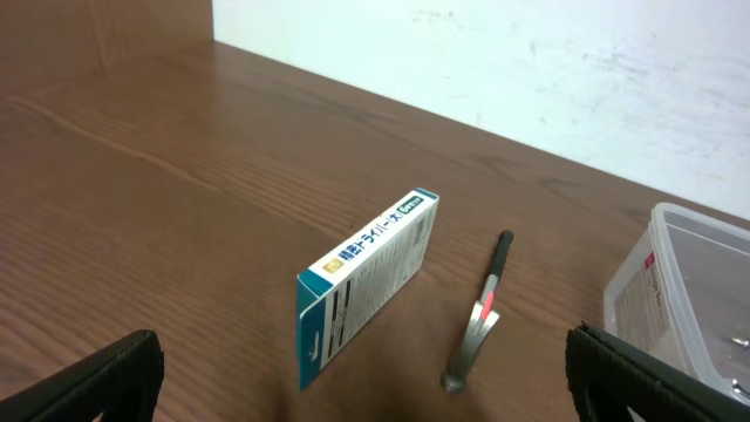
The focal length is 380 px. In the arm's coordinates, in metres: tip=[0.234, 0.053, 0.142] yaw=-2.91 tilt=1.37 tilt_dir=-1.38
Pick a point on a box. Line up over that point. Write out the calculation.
Box: pixel (360, 273)
Going straight down, the gripper lands: below the picture
Error right in the picture ~ 0.008 m
Error up in the picture ~ 0.104 m
Picture right, in the arm's axes = (cos(yaw), sin(yaw)) = (cos(-2.91), sin(-2.91)) = (-0.973, -0.230)
Picture up, in the arm's axes = (-sin(yaw), cos(yaw)) = (0.230, -0.973)
Move = error right * picture right + error up * picture up = 0.008 * (-0.973, -0.230) + 0.104 * (0.230, -0.973) = (0.016, -0.103) m
Target = tip + move = (0.234, 0.053) + (0.016, -0.103) = (0.250, -0.050) m
Distance to move = sqrt(0.016**2 + (-0.103)**2) = 0.104 m
Already lined up (within 0.02 m)? 0.104 >= 0.02, so no
